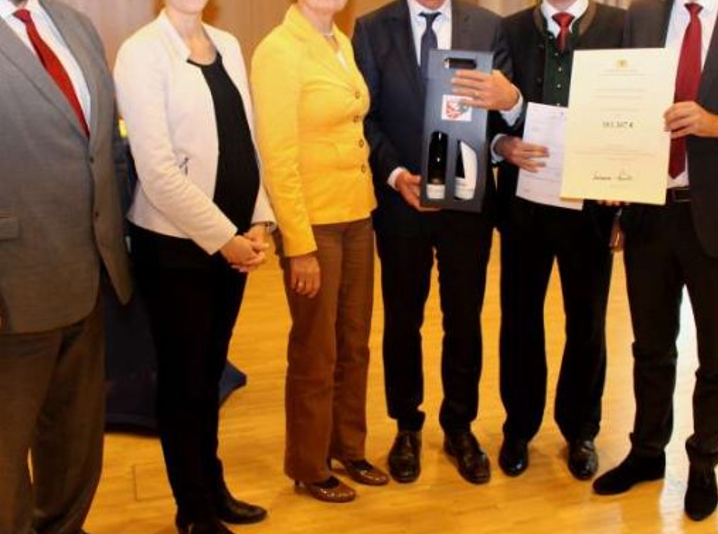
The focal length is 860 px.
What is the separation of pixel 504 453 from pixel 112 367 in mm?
1472

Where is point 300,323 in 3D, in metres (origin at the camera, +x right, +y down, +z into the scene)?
(-0.17, 0.17, 2.56)

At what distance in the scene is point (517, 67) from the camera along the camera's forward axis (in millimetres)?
2720

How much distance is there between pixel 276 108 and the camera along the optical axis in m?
2.31

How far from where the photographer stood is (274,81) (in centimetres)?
231

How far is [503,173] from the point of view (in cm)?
283

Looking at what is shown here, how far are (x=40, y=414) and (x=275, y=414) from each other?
1.37 metres

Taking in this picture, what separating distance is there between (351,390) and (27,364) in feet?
3.64

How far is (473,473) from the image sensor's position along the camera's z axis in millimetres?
2923

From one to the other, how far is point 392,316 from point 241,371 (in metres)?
1.23

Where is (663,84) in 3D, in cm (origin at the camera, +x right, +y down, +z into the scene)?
(85, -51, 238)

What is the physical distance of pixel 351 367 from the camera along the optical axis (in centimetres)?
278

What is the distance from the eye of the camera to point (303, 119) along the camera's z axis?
7.85 feet

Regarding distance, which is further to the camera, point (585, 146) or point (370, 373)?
point (370, 373)

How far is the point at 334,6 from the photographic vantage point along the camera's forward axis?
240 cm

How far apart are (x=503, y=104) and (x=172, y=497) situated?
1675 millimetres

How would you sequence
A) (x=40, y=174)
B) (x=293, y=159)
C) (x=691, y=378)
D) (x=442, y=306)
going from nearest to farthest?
(x=40, y=174) → (x=293, y=159) → (x=442, y=306) → (x=691, y=378)

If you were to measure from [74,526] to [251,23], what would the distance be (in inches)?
174

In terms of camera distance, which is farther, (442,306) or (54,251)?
(442,306)

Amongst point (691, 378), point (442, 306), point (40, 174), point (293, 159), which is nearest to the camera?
point (40, 174)

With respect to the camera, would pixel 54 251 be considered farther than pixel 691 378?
No

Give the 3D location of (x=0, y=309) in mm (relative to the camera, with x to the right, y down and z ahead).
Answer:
(-824, 98, 1949)

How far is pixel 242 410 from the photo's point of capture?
11.6 ft
